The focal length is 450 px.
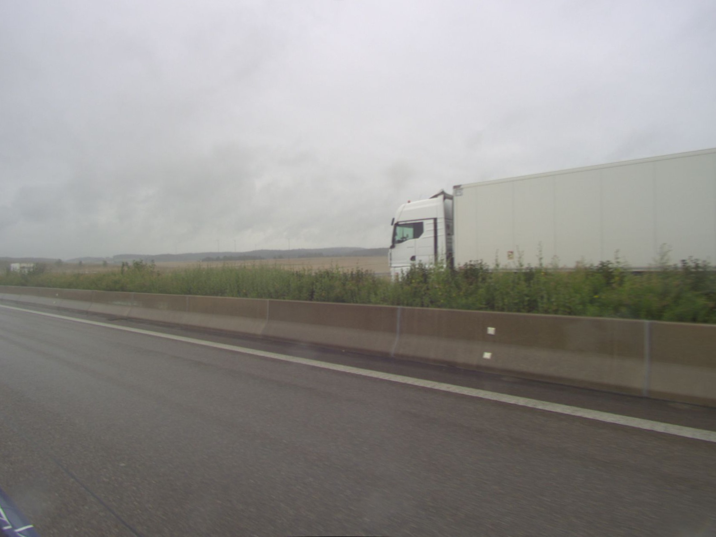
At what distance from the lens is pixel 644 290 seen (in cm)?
578

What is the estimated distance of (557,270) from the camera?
1322 cm

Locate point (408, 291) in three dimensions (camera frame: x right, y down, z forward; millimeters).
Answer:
(887, 396, 7943)

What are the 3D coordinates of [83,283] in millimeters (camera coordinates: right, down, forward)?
(-11457, 598, 18261)

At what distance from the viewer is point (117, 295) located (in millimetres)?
15070

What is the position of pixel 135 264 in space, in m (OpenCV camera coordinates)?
(-8.26, -0.15, 16.30)

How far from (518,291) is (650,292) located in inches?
65.0

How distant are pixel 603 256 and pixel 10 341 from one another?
15119 mm

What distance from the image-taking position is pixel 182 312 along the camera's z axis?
12078 millimetres

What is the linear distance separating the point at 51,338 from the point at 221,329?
3.96 m

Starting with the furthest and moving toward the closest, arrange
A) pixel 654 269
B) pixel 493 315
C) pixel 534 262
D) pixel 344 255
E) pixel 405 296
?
1. pixel 534 262
2. pixel 654 269
3. pixel 344 255
4. pixel 405 296
5. pixel 493 315

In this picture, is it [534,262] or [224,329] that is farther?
[534,262]

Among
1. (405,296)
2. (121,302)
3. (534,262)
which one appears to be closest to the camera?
(405,296)

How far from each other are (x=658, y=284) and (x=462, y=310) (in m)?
2.64

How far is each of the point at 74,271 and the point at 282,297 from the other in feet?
55.3

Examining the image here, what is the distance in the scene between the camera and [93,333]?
11.5m

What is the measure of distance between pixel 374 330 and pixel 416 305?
33.2 inches

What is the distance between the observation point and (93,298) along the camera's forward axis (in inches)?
644

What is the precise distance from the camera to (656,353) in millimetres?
5265

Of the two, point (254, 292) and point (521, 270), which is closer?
point (254, 292)

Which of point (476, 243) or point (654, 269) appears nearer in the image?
point (654, 269)

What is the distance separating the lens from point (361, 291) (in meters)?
8.96

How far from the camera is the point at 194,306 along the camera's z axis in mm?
11732
